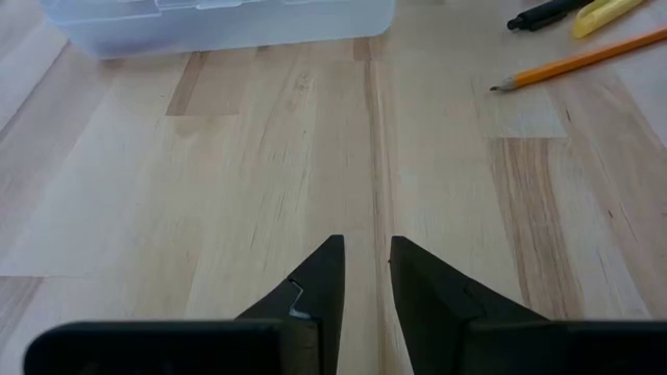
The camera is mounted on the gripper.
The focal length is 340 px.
[request] How far back from the lens is point <371, 348>?
a) 5.0 inches
b) 3.2 inches
[reply] a) 5.0 inches
[request] From the camera, how far is point <20, 334>?
a) 9.0 inches
b) 15.3 inches
c) 5.3 inches
d) 26.1 inches
[reply] c) 5.3 inches
[request] How far apart are point <20, 334> and point <237, 278> in real space, point to point?
a) 3.4 inches
b) 6.0 inches
[reply] a) 3.4 inches
